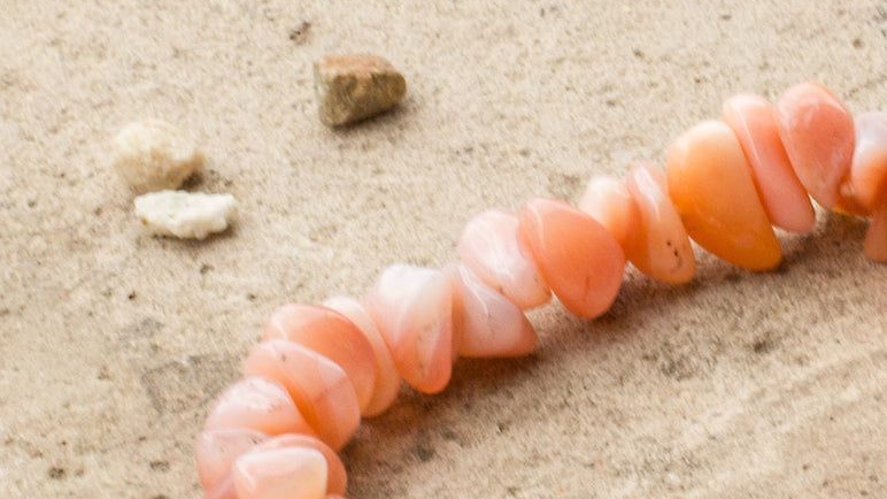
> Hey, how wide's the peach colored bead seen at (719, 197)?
0.007m.
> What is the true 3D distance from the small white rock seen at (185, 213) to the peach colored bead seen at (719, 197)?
0.048m.
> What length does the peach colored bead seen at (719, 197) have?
0.013m.
